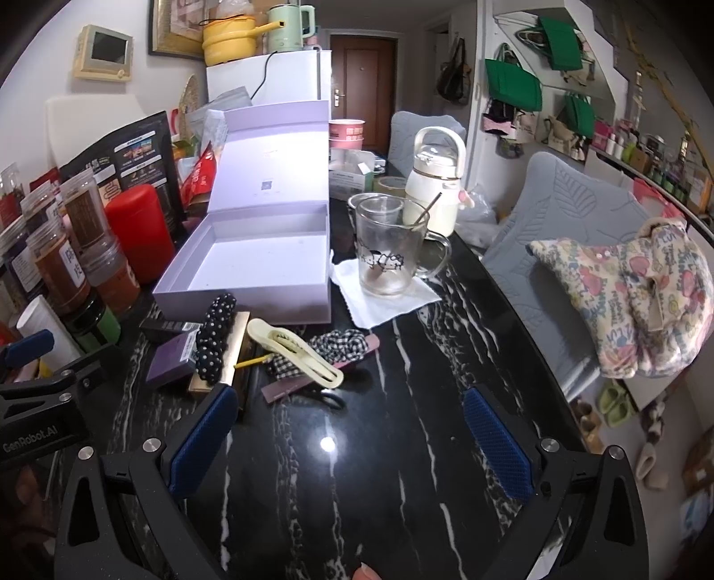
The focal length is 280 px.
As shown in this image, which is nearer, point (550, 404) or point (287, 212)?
point (550, 404)

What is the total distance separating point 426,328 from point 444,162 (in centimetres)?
26.2

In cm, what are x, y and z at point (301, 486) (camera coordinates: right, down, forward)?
(-4.1, 15.1, 18.8)

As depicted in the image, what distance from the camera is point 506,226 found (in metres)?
0.556

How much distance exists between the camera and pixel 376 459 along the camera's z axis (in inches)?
8.22

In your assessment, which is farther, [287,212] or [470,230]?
[470,230]

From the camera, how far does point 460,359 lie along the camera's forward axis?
286 mm

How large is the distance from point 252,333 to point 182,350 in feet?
0.250

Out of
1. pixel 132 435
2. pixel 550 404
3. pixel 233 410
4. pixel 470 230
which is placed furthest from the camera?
pixel 470 230

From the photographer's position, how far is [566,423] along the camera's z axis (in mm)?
213

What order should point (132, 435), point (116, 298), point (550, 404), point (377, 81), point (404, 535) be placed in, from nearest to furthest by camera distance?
point (404, 535), point (132, 435), point (550, 404), point (116, 298), point (377, 81)

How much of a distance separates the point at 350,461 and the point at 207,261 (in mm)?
379

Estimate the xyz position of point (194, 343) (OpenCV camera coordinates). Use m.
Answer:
(-0.150, 0.038, 0.232)

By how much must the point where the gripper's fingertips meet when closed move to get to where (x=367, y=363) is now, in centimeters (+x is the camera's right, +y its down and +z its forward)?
(1.6, 2.6, 15.4)

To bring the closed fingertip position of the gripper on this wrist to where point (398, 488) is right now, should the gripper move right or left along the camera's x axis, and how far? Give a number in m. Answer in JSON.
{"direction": "right", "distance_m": 0.038}

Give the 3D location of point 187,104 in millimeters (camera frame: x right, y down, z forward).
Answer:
(-461, -562, 516)

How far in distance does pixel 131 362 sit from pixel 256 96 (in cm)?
105.4

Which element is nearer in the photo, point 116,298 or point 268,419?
point 268,419

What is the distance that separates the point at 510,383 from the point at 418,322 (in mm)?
133

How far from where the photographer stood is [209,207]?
1.415ft

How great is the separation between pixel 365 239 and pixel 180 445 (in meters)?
0.277

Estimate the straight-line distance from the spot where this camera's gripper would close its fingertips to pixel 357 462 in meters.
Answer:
0.125

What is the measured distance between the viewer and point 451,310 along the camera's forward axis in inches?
13.46

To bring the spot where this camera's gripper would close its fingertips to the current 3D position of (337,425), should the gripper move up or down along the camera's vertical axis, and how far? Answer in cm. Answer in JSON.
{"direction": "down", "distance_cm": 7.3}

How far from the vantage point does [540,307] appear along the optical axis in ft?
1.439

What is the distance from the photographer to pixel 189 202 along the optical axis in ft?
1.487

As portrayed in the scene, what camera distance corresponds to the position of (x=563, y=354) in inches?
14.41
